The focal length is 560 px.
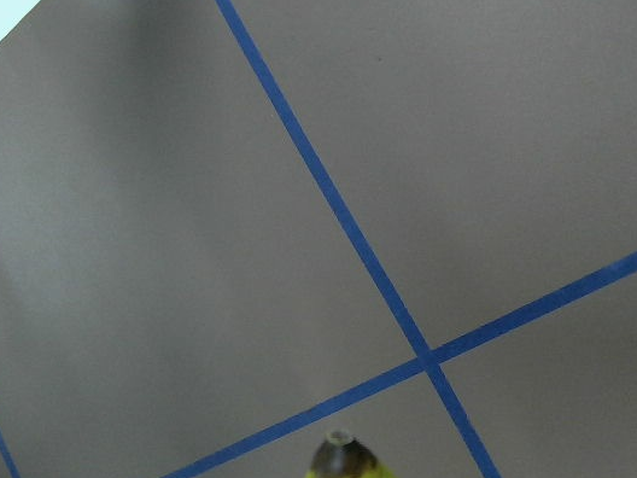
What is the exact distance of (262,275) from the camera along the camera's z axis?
1.329ft

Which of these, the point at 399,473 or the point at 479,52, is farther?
the point at 399,473

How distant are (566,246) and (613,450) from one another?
12.2 centimetres

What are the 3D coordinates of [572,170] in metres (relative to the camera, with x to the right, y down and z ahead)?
(0.149, -0.040, 0.328)

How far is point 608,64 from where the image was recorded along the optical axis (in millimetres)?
318

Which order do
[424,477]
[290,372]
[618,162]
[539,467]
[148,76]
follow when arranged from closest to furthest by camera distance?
[618,162]
[539,467]
[424,477]
[290,372]
[148,76]

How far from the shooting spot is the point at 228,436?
1.386 ft

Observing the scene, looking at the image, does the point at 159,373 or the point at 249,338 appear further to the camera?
the point at 159,373

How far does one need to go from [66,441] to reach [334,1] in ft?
1.385

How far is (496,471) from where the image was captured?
0.352 metres

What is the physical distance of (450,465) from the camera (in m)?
0.363

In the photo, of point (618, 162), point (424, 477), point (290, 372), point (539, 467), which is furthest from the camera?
point (290, 372)

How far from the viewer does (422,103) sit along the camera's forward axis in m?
0.357

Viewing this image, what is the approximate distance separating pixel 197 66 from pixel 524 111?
0.769ft

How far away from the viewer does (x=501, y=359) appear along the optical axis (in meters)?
0.348

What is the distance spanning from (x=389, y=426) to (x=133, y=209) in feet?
0.839

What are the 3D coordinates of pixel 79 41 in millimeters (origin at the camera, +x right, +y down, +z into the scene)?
(-197, -162, 454)

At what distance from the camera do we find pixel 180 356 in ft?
1.426

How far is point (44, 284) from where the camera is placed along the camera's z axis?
482mm

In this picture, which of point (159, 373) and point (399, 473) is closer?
point (399, 473)

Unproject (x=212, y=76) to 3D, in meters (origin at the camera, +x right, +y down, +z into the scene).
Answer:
(-0.078, -0.120, 0.411)

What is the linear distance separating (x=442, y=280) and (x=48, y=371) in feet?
1.158

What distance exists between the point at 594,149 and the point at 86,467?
1.520ft
